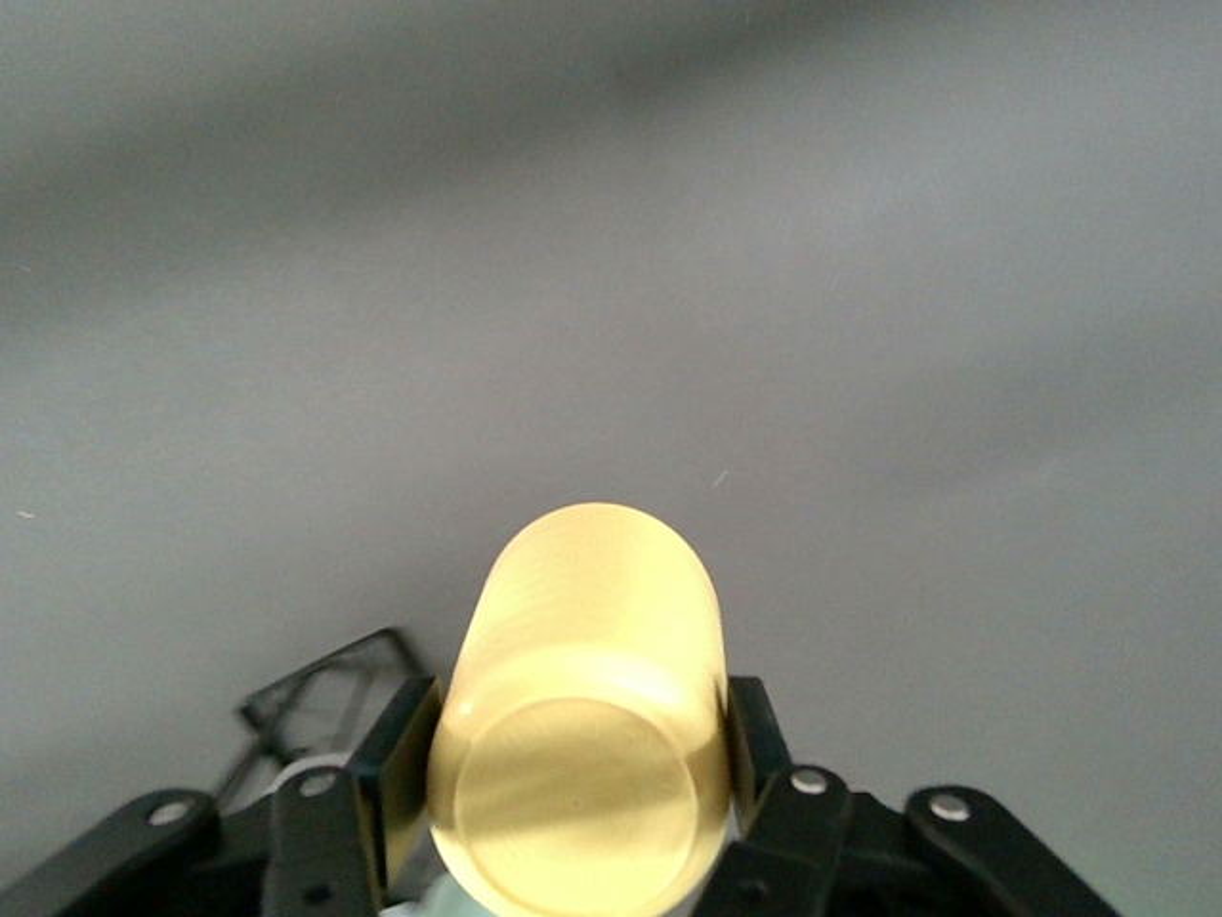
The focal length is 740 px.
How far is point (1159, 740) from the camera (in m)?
0.561
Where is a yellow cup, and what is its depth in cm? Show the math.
Location: (579, 772)
Opposite edges: (443, 710), (722, 710)
Size in pixels = 722 − 443 = 279 px
True size ≈ 5.2 cm
Distance from the camera = focal length × true size ÷ size in pixels = 740 × 5.2 ÷ 279 = 13.8 cm
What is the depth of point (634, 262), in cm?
46.5
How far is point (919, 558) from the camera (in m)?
0.520
